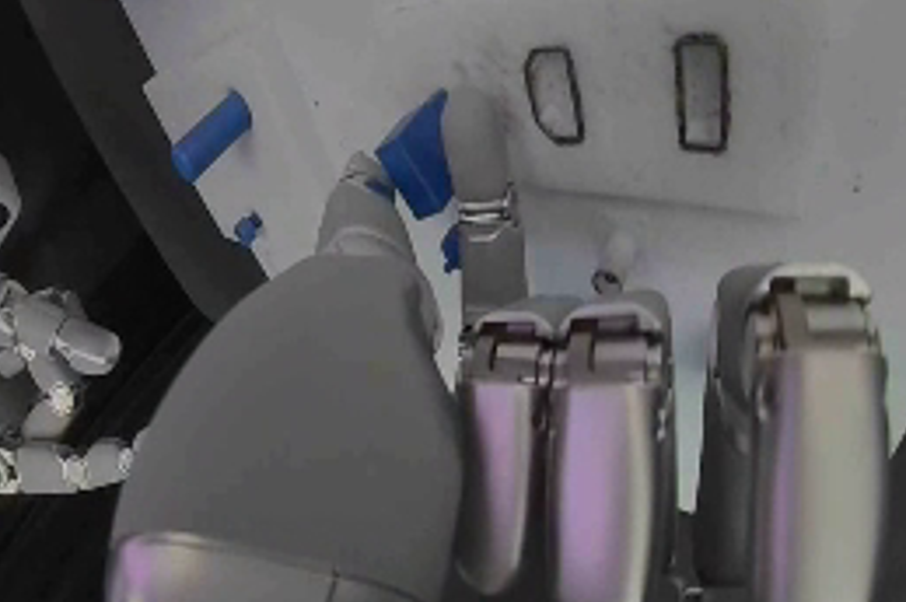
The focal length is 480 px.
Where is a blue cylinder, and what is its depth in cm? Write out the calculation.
Position in the image: (229, 124)
Edge pixels: (178, 171), (247, 102)
Size in the image = √((247 − 178)² + (171 − 102)²) = 98 px
Physical size ≈ 3.7 cm
Distance from the camera = focal length × physical size ÷ size in the image = 480 × 3.7 ÷ 98 = 18.1 cm
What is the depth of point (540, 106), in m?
0.119
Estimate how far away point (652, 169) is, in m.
0.110
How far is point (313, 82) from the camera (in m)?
0.179
